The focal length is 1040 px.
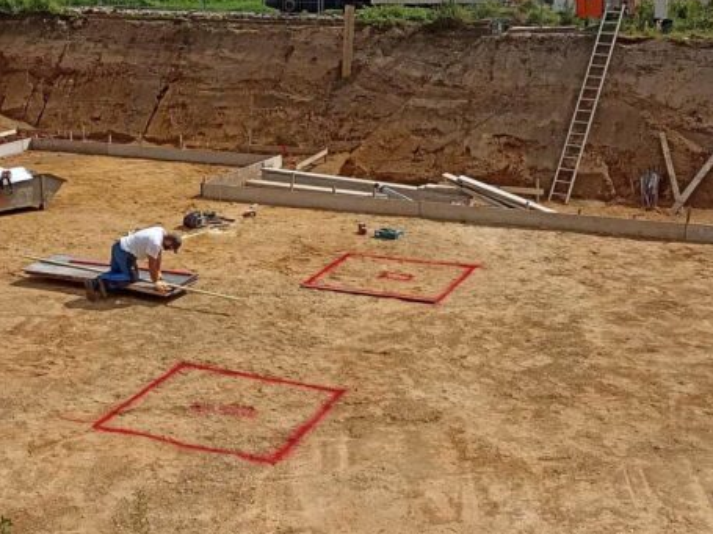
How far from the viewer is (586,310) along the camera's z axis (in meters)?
13.3

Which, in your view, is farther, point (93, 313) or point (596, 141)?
point (596, 141)

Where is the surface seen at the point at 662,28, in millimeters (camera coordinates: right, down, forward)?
(6367, -4984, 22004)

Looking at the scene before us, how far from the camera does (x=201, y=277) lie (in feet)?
47.5

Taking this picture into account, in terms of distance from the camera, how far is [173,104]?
943 inches

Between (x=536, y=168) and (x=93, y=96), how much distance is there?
36.1 feet

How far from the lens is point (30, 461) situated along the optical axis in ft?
30.4

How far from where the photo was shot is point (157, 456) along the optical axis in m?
9.40

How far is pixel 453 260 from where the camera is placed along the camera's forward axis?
15406 millimetres

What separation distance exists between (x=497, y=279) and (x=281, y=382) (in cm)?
452

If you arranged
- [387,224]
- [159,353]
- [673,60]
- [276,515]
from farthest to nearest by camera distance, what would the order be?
[673,60], [387,224], [159,353], [276,515]

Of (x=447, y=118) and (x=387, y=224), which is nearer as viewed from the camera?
(x=387, y=224)

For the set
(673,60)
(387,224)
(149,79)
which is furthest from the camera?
(149,79)

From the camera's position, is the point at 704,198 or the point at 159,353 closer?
the point at 159,353

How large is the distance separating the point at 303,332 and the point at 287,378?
4.51ft

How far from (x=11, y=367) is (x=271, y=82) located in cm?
1339

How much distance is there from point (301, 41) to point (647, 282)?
12.0 metres

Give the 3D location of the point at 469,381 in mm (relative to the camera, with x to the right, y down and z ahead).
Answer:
(1189, 1209, 11175)

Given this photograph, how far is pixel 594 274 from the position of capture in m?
14.7

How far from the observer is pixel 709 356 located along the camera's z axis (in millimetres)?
11880

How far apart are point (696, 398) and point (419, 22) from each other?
14.2 meters

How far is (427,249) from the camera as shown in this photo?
1594 centimetres

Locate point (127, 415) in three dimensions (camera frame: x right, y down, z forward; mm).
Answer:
(-2263, 1470, 10218)
